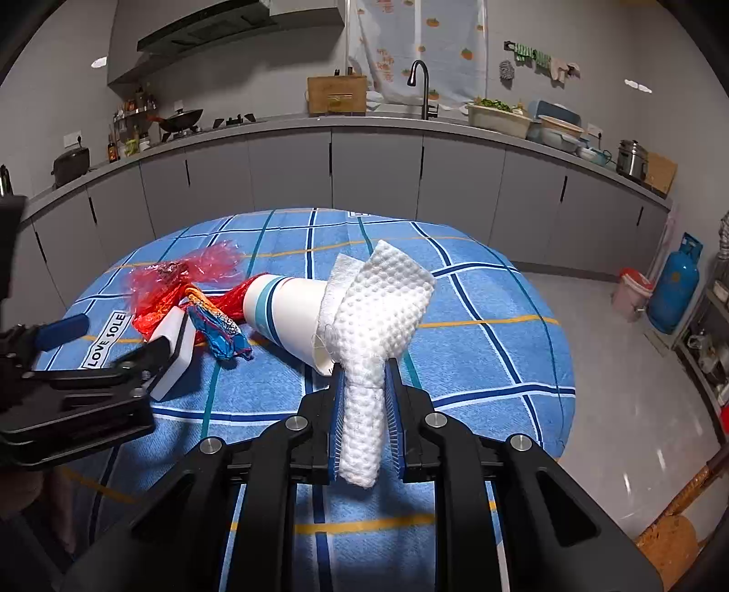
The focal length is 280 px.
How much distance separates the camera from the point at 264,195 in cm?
134.7

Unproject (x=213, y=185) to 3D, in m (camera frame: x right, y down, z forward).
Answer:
(-0.808, -0.624, 1.312)

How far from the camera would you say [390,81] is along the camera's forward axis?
1403mm

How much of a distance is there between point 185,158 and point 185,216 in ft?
1.195

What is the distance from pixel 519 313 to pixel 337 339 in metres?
0.217

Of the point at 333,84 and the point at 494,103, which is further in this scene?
the point at 333,84

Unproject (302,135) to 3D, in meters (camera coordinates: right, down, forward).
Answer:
(-0.274, -0.776, 1.155)

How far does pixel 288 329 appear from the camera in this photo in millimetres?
191

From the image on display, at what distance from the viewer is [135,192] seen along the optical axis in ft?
4.050

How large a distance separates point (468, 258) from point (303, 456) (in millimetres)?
301

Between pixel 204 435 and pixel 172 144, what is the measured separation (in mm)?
1662

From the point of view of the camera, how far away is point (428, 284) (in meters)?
0.133

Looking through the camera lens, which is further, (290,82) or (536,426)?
(290,82)

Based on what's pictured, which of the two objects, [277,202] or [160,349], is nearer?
[160,349]

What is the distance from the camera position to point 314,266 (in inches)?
13.21

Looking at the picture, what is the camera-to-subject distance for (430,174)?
1234 mm

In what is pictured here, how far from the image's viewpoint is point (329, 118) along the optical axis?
1.095m

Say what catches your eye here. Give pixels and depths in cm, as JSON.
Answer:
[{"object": "tabletop", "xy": [479, 328], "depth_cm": 23.9}, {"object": "tissue", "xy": [378, 314], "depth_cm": 12.3}]
